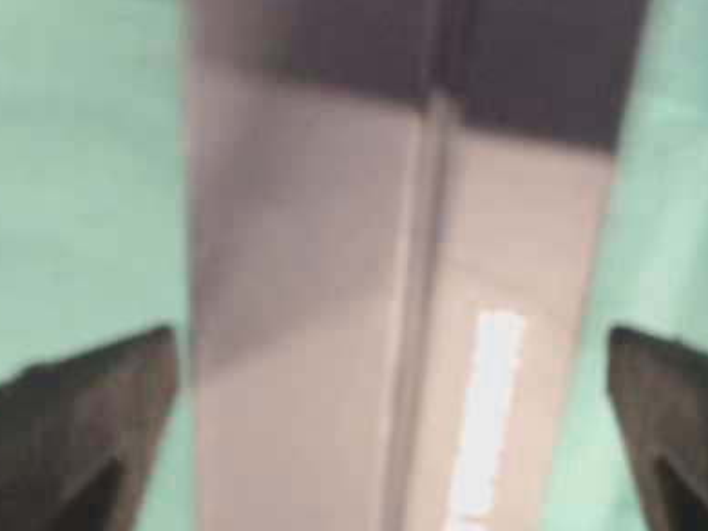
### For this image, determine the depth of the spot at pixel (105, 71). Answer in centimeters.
The z-distance from the camera to the spot at pixel (105, 71) is 24.7 centimetres.

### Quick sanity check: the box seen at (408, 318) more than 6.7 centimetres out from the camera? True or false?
true

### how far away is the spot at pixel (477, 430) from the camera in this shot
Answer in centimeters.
The distance between the lens and the spot at pixel (477, 430) is 16.2 centimetres.

